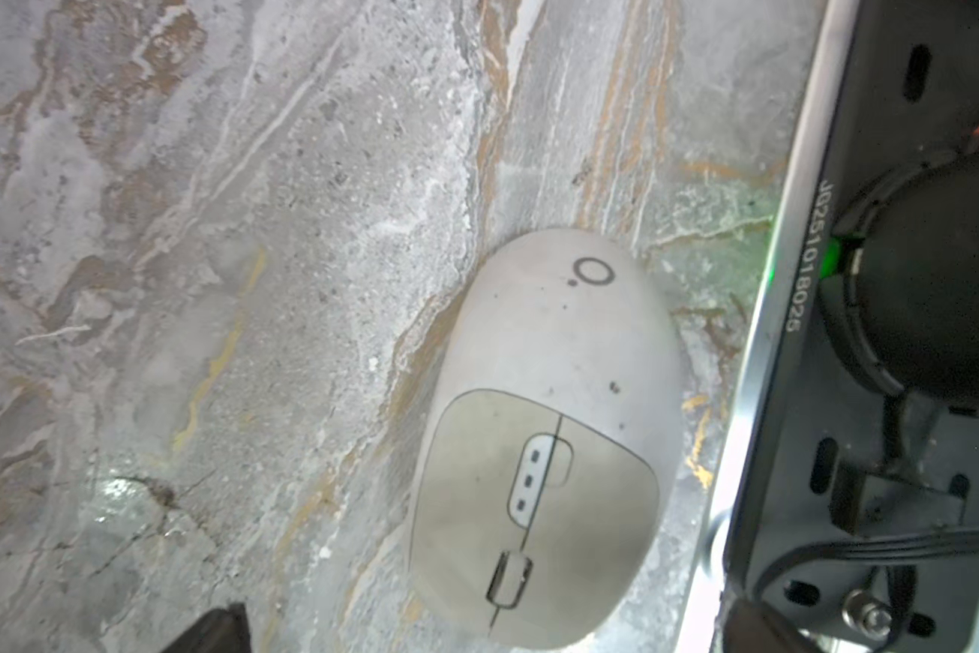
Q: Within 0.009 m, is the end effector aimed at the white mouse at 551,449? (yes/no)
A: no
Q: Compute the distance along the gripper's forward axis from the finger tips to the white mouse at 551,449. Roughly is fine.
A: I'd say 3 cm.
